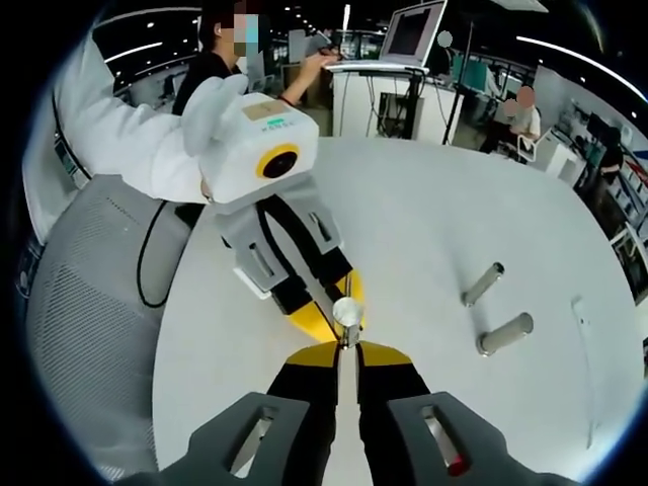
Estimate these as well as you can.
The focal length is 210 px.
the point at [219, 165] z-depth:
9.7 centimetres
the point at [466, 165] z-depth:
38.3 centimetres
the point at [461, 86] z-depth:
106.4 centimetres
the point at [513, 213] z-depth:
29.4 centimetres
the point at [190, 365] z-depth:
14.9 centimetres
